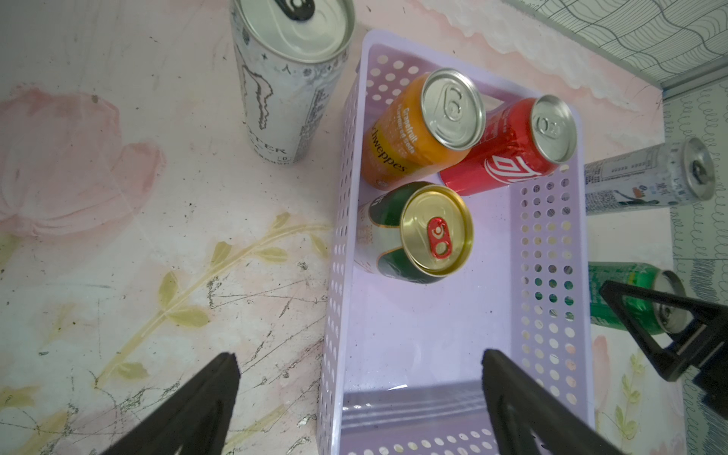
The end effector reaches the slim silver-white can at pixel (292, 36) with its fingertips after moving 29 millimetres to the left, 105 millimetres up and 72 millimetres forward.
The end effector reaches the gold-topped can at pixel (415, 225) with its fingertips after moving 35 millimetres to the right, 15 millimetres up and 78 millimetres forward.
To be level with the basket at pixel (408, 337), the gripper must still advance 128 millimetres.
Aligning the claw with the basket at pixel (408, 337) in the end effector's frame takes 52 millimetres to the right and 137 millimetres down.
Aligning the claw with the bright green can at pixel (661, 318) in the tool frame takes 279 millimetres to the right and 93 millimetres down.
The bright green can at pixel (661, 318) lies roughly 315 millimetres from the fingertips.
